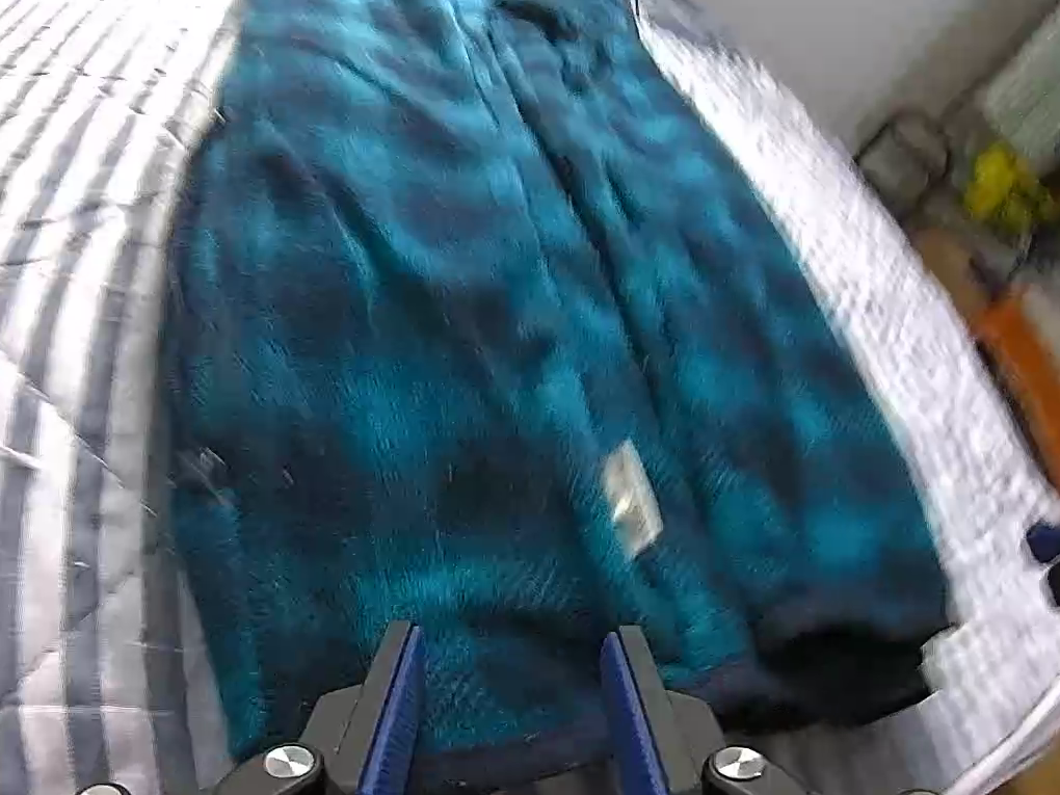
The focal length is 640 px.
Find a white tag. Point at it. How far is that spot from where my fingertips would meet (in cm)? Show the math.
Where the fingertips would meet: pixel (505, 651), depth: about 13.1 cm
White tag: pixel (637, 514), depth: about 18.9 cm
Forward = object depth - fingertip depth = 18.9 - 13.1 = 5.8 cm
Right of the fingertips: about 4.0 cm
Down from the fingertips: about -2.6 cm
Total distance = sqrt(forward^2 + right^2 + down^2) = sqrt(5.8^2 + 4.0^2 + (-2.6)^2) = 7.5 cm
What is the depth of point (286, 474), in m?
0.144
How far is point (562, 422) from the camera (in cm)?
18.3
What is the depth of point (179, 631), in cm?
13.6
